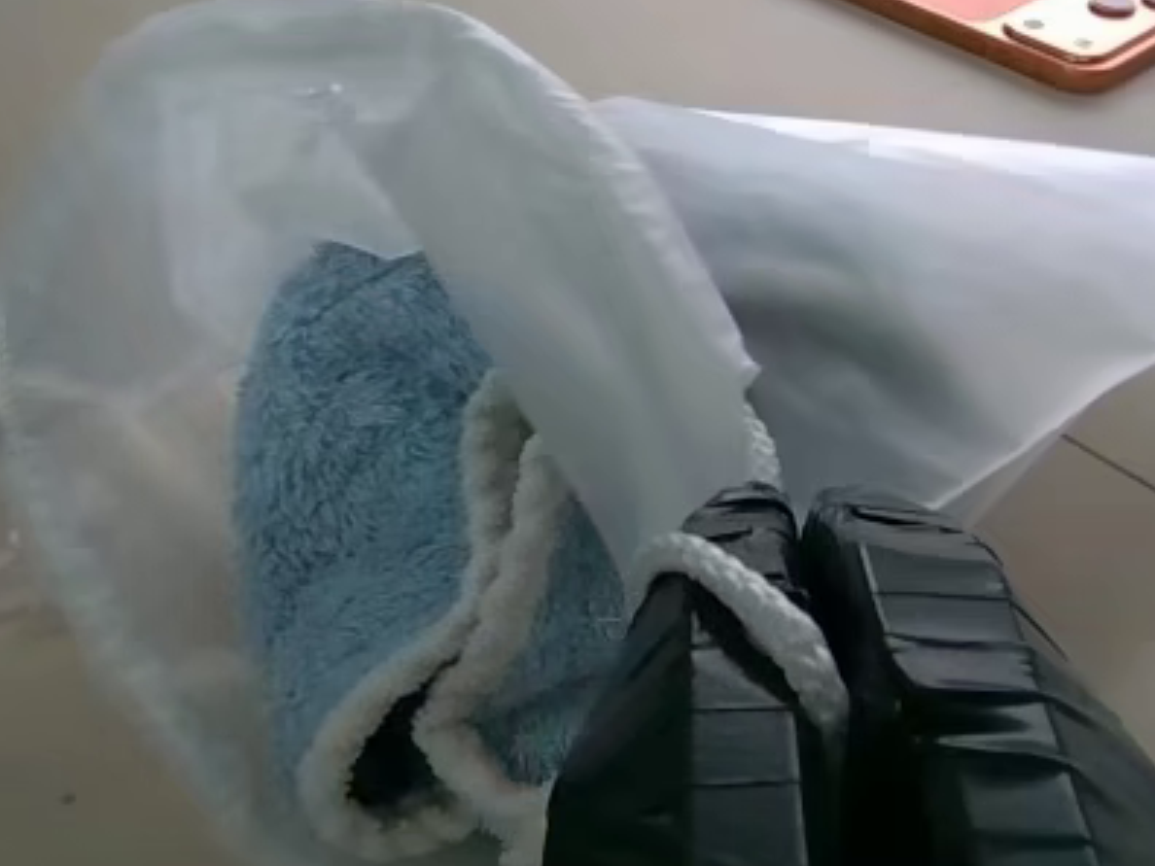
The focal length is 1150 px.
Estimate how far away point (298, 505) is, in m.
0.17
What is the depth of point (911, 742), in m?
0.06
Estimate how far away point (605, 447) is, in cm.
13.5
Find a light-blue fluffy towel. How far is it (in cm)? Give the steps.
Pixel: (433, 599)
Edges: (398, 261), (457, 838)
Span in the image = sqrt((457 - 398)^2 + (838 - 261)^2) = 580 px
Physical span: about 8.2 cm
Distance from the camera = focal length * physical span / span in the image = 1150 * 8.2 / 580 = 16.3 cm
